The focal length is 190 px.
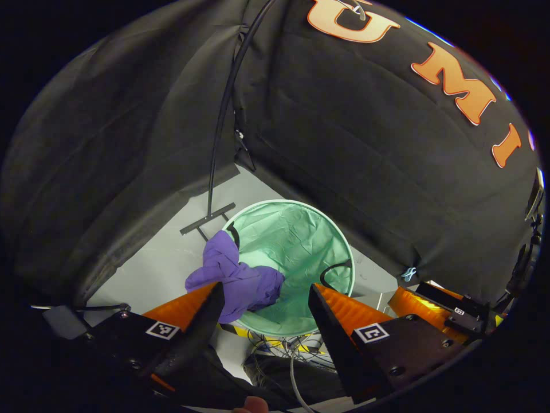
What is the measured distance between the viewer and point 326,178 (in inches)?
31.88

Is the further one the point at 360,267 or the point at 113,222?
the point at 360,267

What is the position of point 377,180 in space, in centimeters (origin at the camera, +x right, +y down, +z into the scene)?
(43.3, -12.6, 68.3)

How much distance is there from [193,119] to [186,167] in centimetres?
23.9

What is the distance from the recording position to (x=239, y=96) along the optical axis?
26.90 inches

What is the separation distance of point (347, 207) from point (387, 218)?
0.21 m

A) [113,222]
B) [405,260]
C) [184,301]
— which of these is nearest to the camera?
[184,301]

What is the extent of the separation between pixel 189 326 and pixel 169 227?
2.511 ft

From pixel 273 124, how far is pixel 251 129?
0.411 feet

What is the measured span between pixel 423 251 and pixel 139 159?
4.573 ft

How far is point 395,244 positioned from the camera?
32.19 inches

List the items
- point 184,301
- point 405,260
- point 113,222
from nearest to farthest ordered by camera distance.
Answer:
1. point 184,301
2. point 113,222
3. point 405,260

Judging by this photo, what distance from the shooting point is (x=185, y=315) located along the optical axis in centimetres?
8.8

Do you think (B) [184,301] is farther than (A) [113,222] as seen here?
No

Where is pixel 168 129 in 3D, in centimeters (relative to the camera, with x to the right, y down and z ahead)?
(-38.9, -32.1, 53.3)

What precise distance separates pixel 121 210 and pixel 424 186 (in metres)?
1.25

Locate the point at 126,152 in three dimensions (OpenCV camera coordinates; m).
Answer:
(-0.513, -0.217, 0.455)

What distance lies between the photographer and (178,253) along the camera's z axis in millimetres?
673

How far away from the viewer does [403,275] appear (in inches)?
33.68

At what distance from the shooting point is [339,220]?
3.061 ft

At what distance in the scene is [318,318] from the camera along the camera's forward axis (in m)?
0.12

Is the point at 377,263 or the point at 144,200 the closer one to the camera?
the point at 144,200

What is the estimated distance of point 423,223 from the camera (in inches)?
25.69
